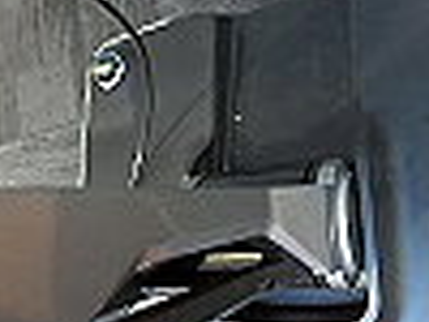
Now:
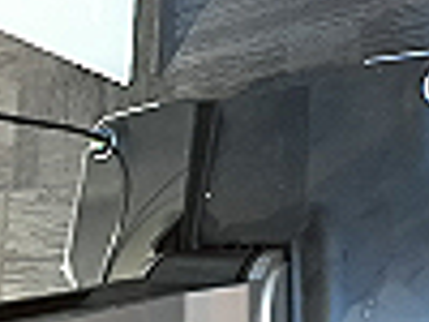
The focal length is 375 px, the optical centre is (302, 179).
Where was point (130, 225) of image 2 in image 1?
[152, 154]
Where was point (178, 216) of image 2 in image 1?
[207, 139]
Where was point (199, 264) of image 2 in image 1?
[252, 177]
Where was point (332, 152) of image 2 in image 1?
[386, 51]
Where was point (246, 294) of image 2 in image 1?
[323, 197]
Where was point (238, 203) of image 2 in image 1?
[274, 123]
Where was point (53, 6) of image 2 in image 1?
out of view
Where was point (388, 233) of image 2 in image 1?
out of view
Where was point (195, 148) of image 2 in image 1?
[218, 64]
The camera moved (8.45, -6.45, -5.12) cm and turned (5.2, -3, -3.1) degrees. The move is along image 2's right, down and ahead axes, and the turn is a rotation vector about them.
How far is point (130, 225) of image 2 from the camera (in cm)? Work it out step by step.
Same point in image 1: (152, 154)
Lens distortion: small
With the camera's turn undone = (152, 154) rotated by (-5.2, 3, 3.1) degrees = (175, 181)
Shift in x = 175 - 130 = 45 px
Pixels from centre = 175 - 302 = -127 px
Depth = (focal length · move right - pixels from centre · move ahead) / shift = (375 · 8.45 - (-127) · (-5.12)) / 45 = (3168.75 - 650.24) / 45 = 2518.51 / 45 = 56.0 cm
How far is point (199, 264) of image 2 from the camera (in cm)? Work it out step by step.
Same point in image 1: (252, 177)
Lens distortion: small
With the camera's turn undone = (252, 177) rotated by (-5.2, 3, 3.1) degrees = (271, 209)
Shift in x = 271 - 199 = 72 px
Pixels from centre = 271 - 302 = -31 px
Depth = (focal length · move right - pixels from centre · move ahead) / shift = (375 · 8.45 - (-31) · (-5.12)) / 72 = (3168.75 - 158.72) / 72 = 3010.03 / 72 = 41.8 cm
